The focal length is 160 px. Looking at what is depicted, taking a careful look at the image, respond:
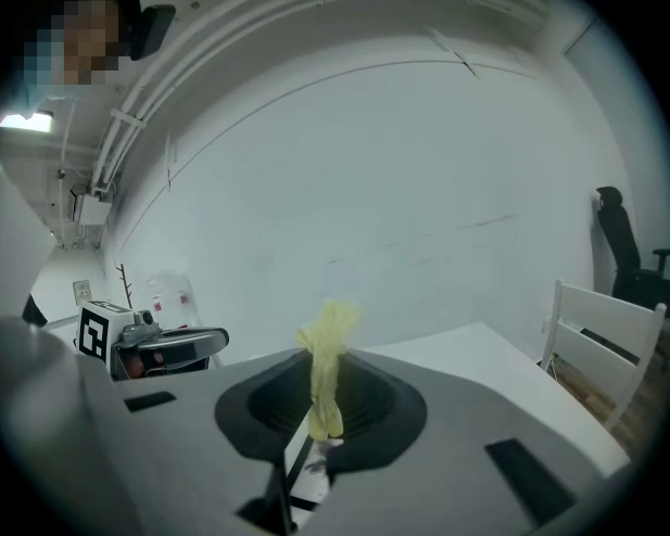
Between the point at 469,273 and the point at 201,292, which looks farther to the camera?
the point at 201,292

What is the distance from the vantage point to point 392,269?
0.72 metres

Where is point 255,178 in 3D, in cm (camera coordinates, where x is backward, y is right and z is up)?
(-78.9, -44.1, 50.2)

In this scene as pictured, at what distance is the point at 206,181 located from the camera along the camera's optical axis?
852 mm

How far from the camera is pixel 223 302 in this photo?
0.92 meters

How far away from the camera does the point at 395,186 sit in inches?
26.50

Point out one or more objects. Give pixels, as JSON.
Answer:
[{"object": "yellow cloth", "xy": [326, 366]}]

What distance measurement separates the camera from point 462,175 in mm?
601

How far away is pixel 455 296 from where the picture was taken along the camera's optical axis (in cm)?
67.1

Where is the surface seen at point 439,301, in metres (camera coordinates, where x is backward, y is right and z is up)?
(-0.689, 0.485, -0.156)

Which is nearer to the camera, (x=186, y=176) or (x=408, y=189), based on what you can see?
(x=408, y=189)

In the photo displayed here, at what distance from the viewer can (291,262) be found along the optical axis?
80.6cm

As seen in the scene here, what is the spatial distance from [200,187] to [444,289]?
1.59 meters

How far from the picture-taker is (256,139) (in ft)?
2.50

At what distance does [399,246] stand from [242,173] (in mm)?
952

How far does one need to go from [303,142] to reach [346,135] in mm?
230

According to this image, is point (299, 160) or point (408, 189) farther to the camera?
point (299, 160)

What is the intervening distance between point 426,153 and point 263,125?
92.8 centimetres
